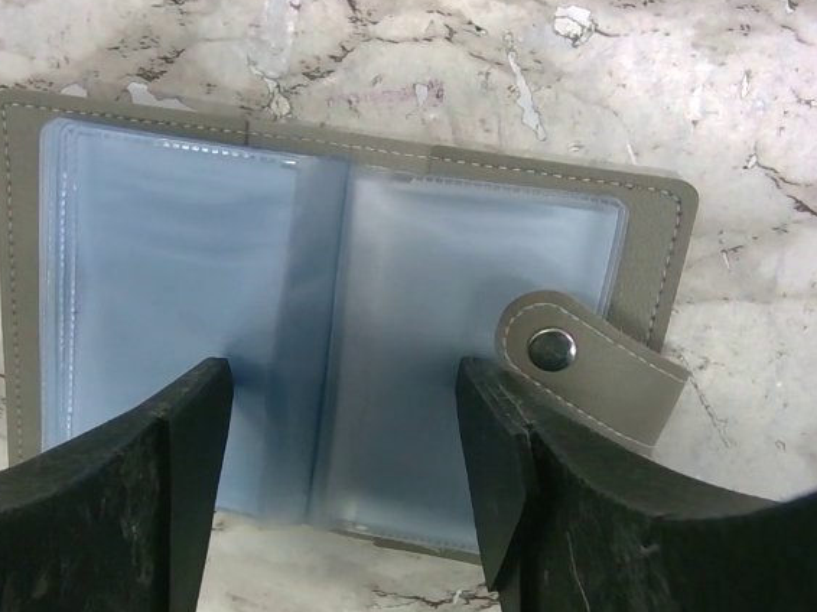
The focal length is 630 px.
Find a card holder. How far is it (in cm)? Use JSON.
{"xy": [318, 254], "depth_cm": 15.4}
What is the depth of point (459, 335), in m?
0.155
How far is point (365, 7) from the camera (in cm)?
13.9
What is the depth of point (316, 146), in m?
0.148
